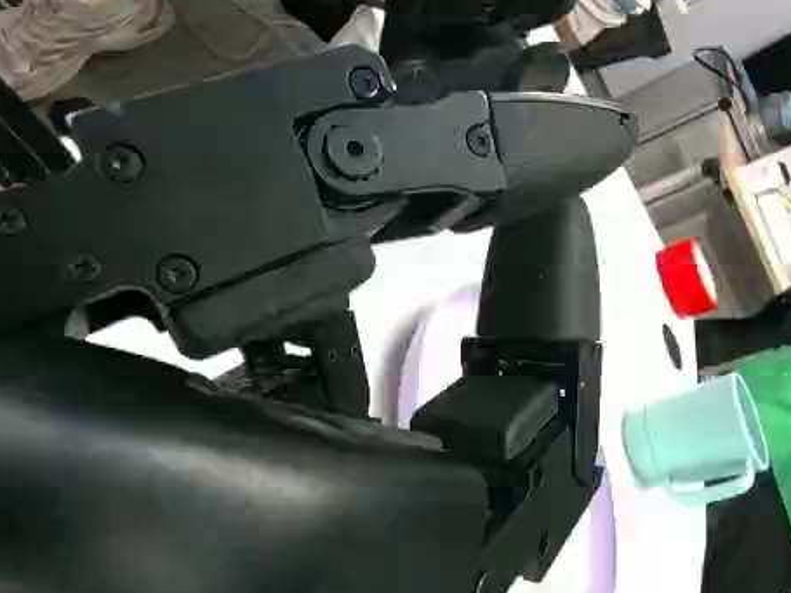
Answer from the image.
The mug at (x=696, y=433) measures 111mm across.
